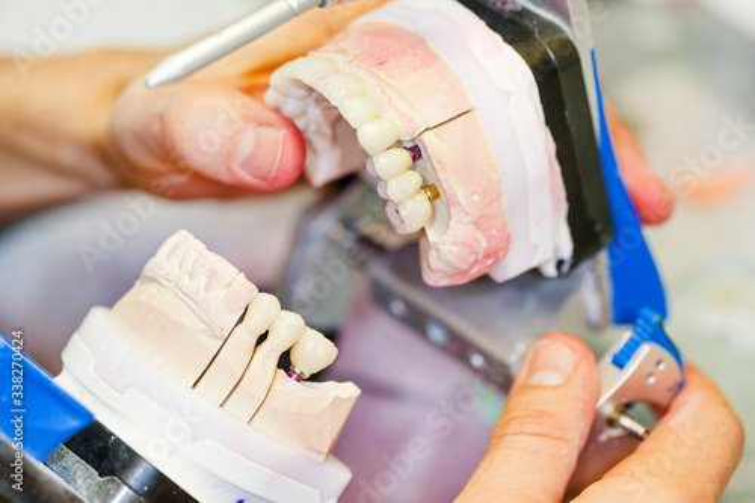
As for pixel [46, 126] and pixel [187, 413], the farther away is pixel [46, 126].
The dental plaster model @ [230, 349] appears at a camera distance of 249 mm.
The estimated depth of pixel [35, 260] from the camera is 363 mm.
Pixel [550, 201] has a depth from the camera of 283 mm.
